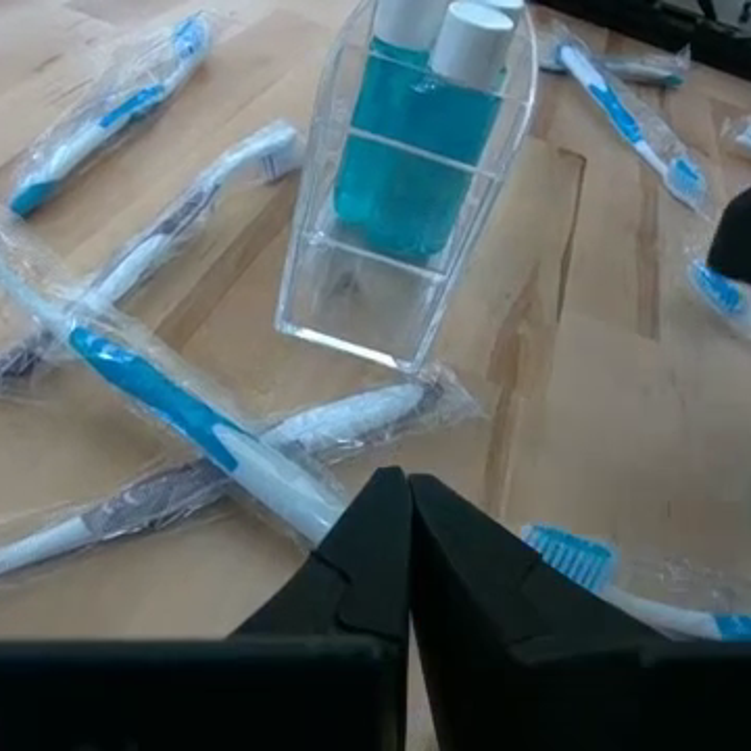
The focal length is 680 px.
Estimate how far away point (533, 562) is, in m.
0.074
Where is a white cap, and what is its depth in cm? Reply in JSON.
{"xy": [474, 38], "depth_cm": 16.0}
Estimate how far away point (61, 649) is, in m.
0.036
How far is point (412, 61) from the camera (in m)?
0.170
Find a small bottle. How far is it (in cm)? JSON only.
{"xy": [405, 38], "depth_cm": 16.8}
